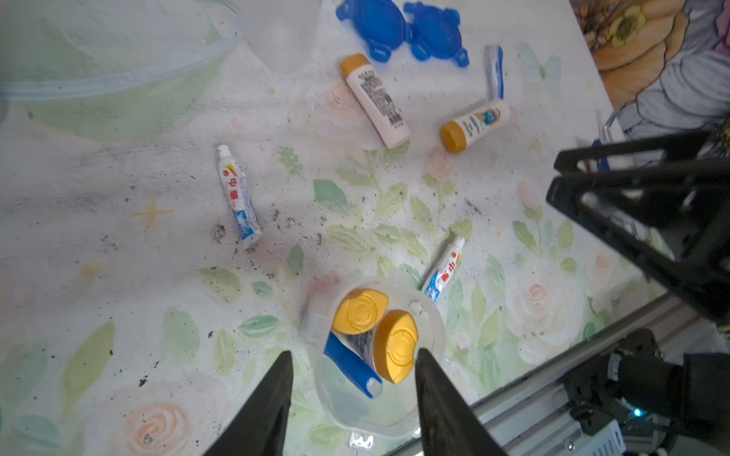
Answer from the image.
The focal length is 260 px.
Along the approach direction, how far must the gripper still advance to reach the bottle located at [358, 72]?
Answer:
around 30.2 cm
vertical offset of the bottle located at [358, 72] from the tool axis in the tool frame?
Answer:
up 9.9 cm
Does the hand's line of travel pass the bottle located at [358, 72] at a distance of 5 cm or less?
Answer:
no
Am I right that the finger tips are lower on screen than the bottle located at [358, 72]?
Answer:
yes
